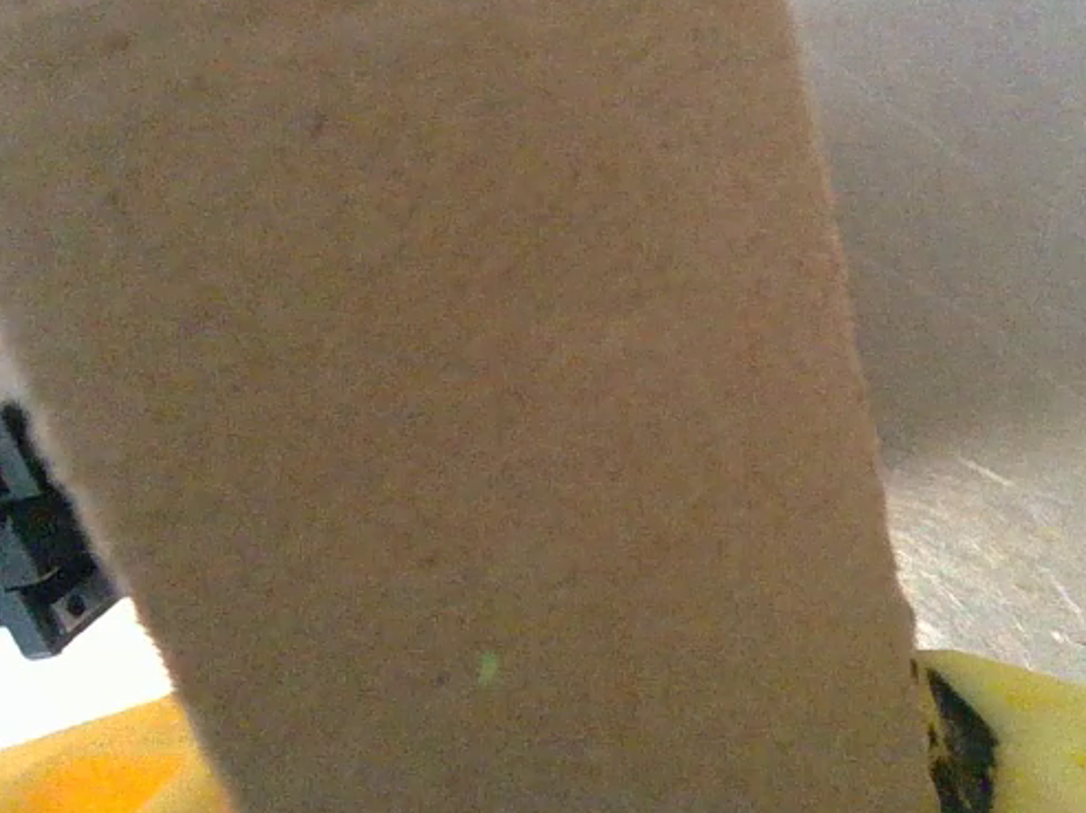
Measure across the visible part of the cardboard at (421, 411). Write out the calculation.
Physical size ≈ 4.9 cm
Edges: (54, 464), (852, 350)
Apparent size = √((852 − 54)² + (464 − 350)²) = 806 px
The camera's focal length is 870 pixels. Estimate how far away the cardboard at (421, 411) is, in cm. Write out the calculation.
Depth = focal length × physical size ÷ apparent size = 870 × 4.9 ÷ 806 = 5.3 cm
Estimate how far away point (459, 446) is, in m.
0.054
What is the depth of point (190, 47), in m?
0.046
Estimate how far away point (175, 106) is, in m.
0.047
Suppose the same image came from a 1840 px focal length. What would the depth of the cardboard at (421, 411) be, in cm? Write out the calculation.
Depth = focal length × physical size ÷ apparent size = 1840 × 4.9 ÷ 806 = 11.2 cm
